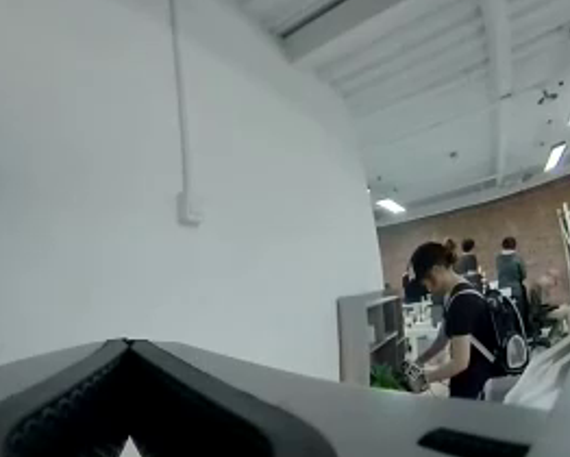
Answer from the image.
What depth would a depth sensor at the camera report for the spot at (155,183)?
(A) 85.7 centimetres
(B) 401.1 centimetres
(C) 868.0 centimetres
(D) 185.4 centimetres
A
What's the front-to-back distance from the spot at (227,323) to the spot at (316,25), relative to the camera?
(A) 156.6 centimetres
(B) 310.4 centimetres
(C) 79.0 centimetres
C
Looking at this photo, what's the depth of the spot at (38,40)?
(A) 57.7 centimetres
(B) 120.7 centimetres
A
